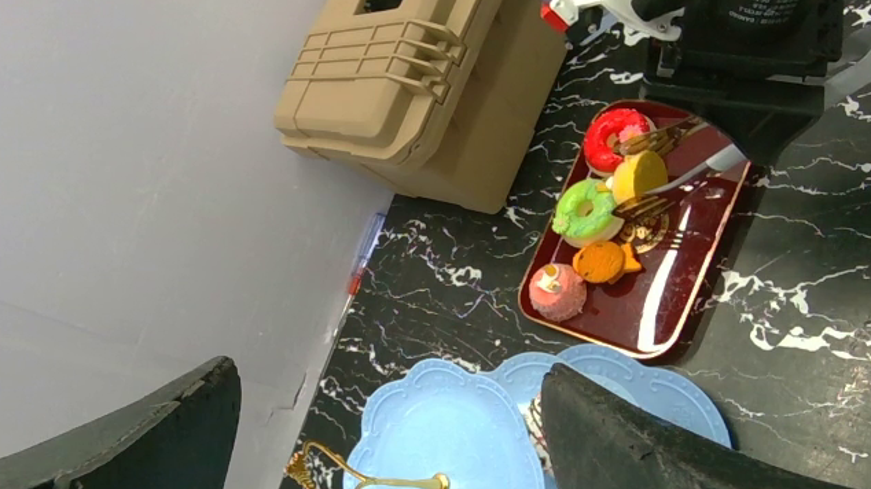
- the pink cake near (x=555, y=285) left-right relation to gripper: right
- fingertip approach offset of the pink cake near (x=555, y=285) (inches): 11.3
